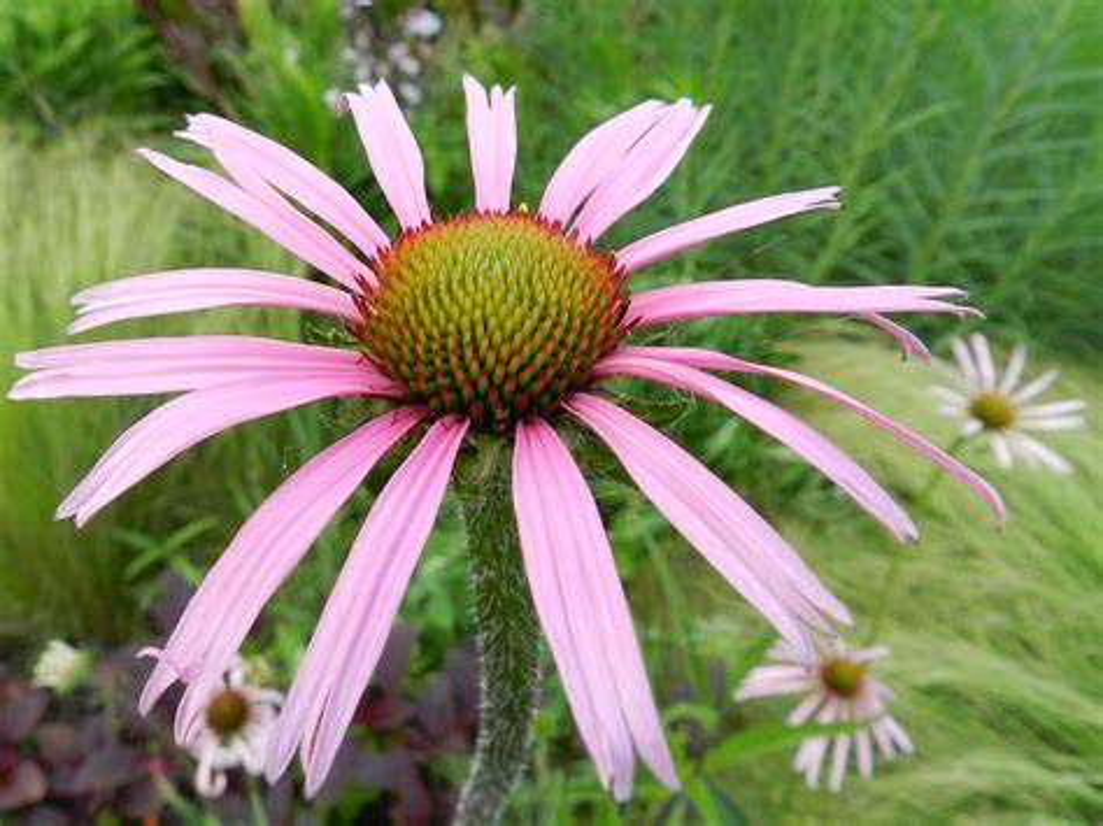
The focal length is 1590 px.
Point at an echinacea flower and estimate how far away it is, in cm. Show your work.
Pixel: (459, 378)
Edge pixels: (12, 392), (997, 496)
Size in the image = √((997 − 12)² + (496 − 392)²) = 990 px
Physical size ≈ 10.4 cm
Depth = focal length × physical size / size in the image = 1590 × 10.4 / 990 = 16.7 cm
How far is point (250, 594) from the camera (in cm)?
14.6
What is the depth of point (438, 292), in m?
0.175
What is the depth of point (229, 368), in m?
0.165
